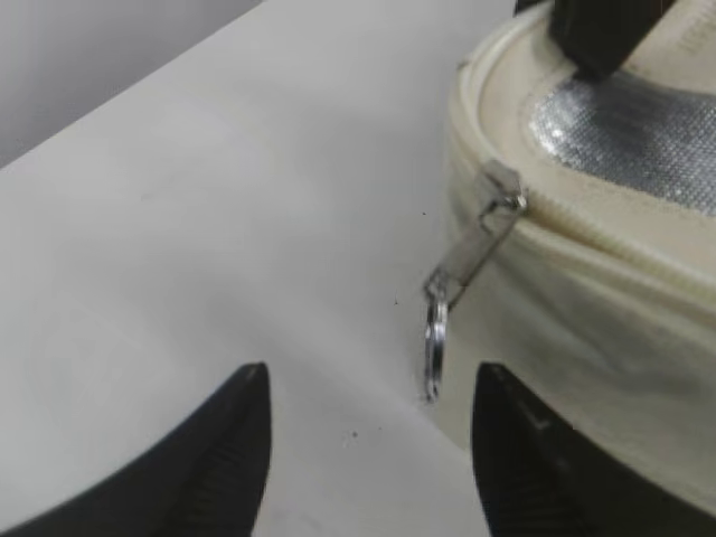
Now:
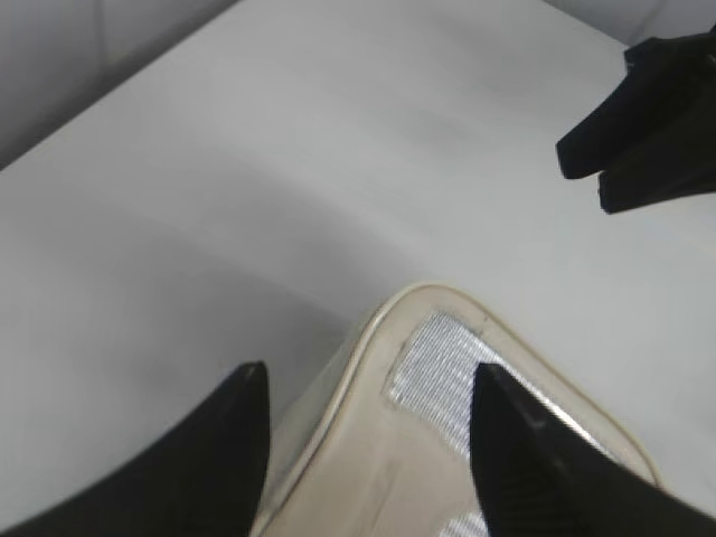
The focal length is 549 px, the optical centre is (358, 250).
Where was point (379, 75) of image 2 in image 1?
out of view
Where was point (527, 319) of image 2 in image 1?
out of view
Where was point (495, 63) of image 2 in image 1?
out of view
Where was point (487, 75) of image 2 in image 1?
out of view
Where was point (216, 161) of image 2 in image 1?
out of view
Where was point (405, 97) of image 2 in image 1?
out of view
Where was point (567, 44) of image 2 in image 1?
out of view
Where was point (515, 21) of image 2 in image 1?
out of view
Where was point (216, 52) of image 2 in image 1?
out of view
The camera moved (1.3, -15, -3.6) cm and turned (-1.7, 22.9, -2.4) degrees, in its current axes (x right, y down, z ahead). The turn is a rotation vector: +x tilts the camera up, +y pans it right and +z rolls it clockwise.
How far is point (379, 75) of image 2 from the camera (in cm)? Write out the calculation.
Same point in image 1: out of view, so can't triangulate
Estimated depth ~ 57.0 cm
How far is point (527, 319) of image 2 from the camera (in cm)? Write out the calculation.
Same point in image 1: out of view, so can't triangulate
Estimated depth ~ 44.0 cm
